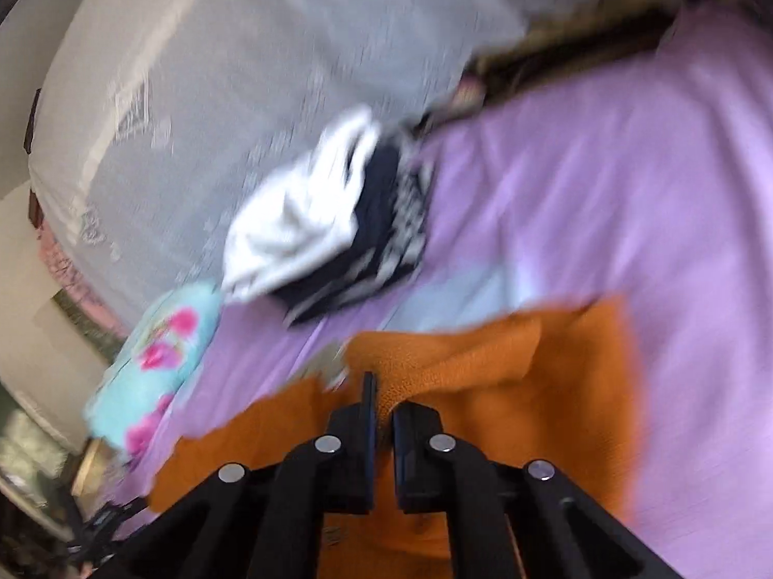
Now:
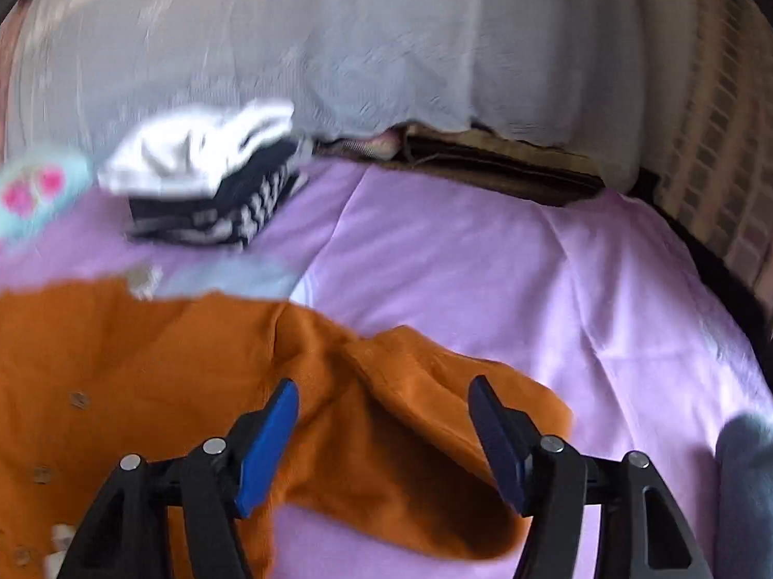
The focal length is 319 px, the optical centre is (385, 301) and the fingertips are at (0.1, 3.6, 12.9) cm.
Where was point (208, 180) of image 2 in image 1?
[338, 227]
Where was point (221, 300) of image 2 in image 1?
[439, 344]
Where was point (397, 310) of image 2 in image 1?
[635, 244]
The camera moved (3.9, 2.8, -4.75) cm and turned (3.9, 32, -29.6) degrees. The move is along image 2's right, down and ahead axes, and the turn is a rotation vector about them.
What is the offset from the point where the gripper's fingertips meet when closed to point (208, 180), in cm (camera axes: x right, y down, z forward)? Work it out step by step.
Match in image 1: (338, 227)
Lens distortion: too large to triangulate
Depth ~ 26.1 cm
Right of the camera ~ -17.5 cm
Down from the camera ~ -11.9 cm
Offset = (right, down, depth) - fingertips = (-17.5, -11.9, 26.1) - (0.1, 3.6, 12.9) = (-17.6, -15.5, 13.2) cm
Is that point where the fingertips would close? no
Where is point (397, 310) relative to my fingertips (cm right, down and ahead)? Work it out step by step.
Match in image 1: (635, 244)
Lens distortion: too large to triangulate
Depth ~ 25.7 cm
Right of the camera = (x - centre x) * depth / focal length = (397 - 385) * 25.7 / 319 = 1.0 cm
Down from the camera = (y - centre y) * depth / focal length = (310 - 301) * 25.7 / 319 = 0.7 cm
Offset = (right, down, depth) - fingertips = (1.0, 0.7, 25.7) - (0.1, 3.6, 12.9) = (0.9, -2.9, 12.8) cm
Is that point where the fingertips would close? no
